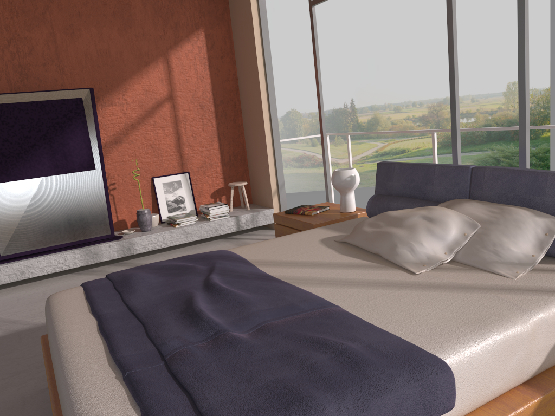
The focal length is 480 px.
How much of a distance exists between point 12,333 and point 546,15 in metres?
22.5

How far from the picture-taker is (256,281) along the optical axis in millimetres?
2348

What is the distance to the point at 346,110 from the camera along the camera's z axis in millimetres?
21911

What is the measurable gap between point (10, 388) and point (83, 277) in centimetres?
211

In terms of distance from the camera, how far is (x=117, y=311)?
218cm

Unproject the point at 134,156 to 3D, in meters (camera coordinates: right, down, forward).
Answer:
(-1.65, -0.59, 5.54)

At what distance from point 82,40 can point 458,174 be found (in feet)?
13.8

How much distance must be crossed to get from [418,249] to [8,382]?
2481 mm

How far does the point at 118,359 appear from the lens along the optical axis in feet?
5.56

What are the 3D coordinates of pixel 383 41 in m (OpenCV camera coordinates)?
(4.64, -7.27, 21.04)

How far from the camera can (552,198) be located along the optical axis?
240 centimetres

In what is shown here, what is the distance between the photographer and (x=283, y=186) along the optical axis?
19.2ft

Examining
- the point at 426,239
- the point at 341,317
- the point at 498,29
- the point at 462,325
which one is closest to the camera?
the point at 462,325

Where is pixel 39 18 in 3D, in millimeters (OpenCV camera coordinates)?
(-2439, -1945, 4922)

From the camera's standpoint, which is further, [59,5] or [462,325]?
[59,5]

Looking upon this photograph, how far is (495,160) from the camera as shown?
21.2 metres

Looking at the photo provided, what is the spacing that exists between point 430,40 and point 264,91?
689 inches

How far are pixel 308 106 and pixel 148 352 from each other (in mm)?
21182

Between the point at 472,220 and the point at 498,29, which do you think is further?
the point at 498,29

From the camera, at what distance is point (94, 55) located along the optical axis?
521cm

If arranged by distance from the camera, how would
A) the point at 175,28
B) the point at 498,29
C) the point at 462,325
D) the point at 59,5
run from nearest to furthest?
1. the point at 462,325
2. the point at 59,5
3. the point at 175,28
4. the point at 498,29

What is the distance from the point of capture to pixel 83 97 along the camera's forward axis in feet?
15.9

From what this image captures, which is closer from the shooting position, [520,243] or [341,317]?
[341,317]
